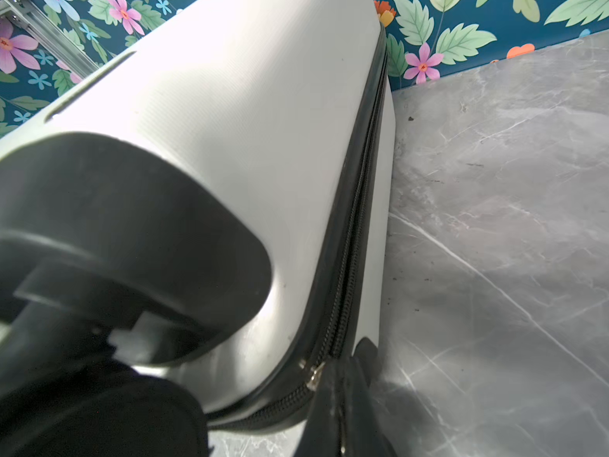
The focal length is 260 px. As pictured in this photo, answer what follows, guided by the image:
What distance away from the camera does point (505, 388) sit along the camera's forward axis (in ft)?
0.507

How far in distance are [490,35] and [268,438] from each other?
1.688 ft

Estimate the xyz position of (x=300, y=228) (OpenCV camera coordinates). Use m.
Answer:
(0.000, 0.000, 0.108)

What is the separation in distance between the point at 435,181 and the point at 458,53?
0.764 ft

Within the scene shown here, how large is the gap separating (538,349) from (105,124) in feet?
0.797

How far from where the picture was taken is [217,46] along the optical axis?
0.107 metres

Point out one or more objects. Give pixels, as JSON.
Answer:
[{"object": "zipper band", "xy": [356, 238]}]

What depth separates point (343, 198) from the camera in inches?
5.21

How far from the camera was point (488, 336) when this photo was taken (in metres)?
0.173

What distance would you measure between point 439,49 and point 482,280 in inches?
13.58

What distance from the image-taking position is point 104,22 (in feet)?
1.917

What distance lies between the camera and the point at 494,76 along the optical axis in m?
0.306

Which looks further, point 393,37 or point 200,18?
point 393,37

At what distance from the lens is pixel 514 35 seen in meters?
0.313

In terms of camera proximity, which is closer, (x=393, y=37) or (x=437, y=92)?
(x=437, y=92)

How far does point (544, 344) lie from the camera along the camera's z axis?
15.3cm

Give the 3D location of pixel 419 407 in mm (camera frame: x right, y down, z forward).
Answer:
(81, 117, 175)
